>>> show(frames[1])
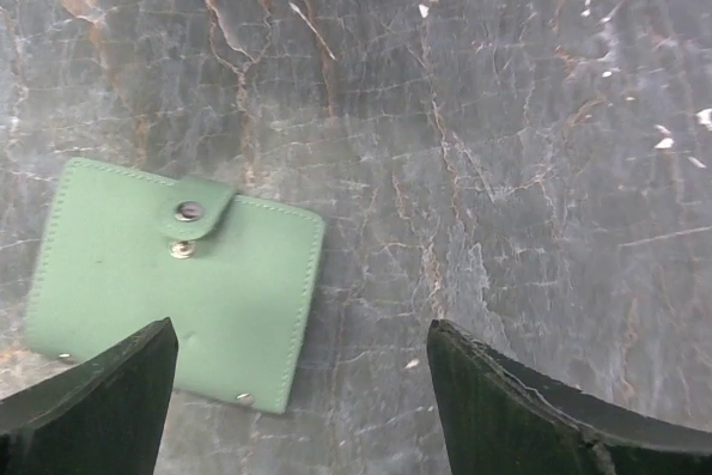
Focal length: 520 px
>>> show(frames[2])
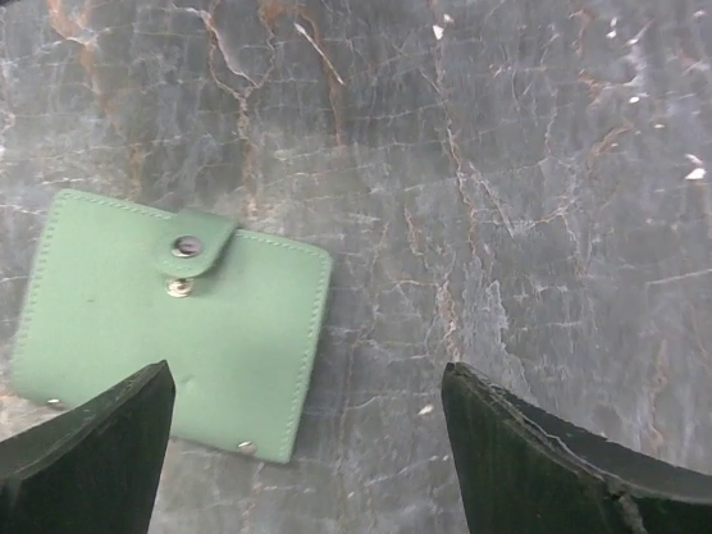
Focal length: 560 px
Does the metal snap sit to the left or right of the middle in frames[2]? left
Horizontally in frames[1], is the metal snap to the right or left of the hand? left
